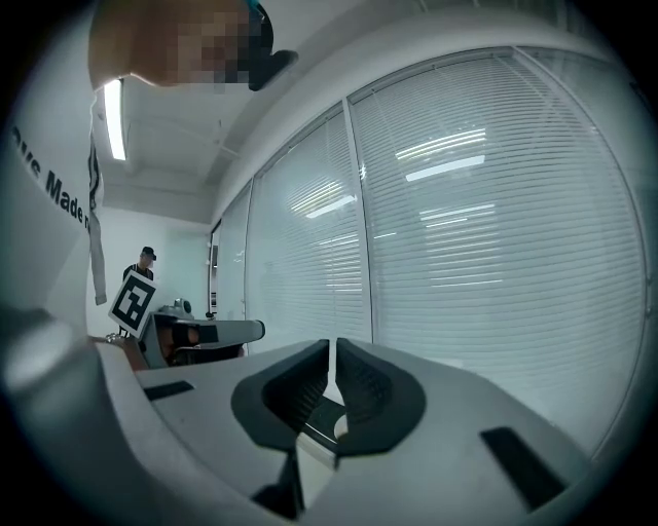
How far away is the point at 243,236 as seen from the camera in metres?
1.332

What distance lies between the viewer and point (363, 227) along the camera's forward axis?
55.8 cm

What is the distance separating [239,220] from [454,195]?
1.753 m

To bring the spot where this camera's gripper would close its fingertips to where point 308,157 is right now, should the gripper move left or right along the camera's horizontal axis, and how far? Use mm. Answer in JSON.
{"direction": "left", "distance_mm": 127}

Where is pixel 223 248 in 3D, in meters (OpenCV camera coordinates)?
(-1.393, -0.170, 1.782)

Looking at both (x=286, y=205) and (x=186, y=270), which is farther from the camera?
(x=186, y=270)

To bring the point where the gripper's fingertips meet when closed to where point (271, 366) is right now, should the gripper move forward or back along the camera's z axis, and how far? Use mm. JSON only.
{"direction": "back", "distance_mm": 44}

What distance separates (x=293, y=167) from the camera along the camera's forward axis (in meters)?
0.928

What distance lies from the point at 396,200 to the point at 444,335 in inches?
17.74

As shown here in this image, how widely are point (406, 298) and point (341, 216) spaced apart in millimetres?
403

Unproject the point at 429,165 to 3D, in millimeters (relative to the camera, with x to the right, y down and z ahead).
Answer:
(328, -319, 421)

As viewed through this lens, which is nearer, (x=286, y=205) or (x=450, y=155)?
(x=450, y=155)

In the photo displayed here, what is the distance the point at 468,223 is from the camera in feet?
1.141

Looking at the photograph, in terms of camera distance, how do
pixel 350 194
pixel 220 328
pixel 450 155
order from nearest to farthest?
pixel 220 328 → pixel 450 155 → pixel 350 194

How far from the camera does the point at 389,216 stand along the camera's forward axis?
0.505 metres

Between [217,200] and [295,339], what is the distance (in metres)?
3.018

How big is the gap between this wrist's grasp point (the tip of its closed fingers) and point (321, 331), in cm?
59.8

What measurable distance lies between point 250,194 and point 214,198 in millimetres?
2260

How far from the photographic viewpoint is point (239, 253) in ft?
4.467

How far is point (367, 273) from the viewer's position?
0.531 metres

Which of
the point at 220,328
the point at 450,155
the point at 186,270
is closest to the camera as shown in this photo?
the point at 220,328

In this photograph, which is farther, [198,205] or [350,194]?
[198,205]

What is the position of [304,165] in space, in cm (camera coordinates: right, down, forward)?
(-15.8, -57.6, 84.6)

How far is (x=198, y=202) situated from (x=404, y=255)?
375.0 cm

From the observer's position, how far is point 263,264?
1.019 metres

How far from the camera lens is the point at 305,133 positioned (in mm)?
918

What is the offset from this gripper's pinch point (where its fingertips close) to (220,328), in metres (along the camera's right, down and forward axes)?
(-0.129, 0.029, 0.052)
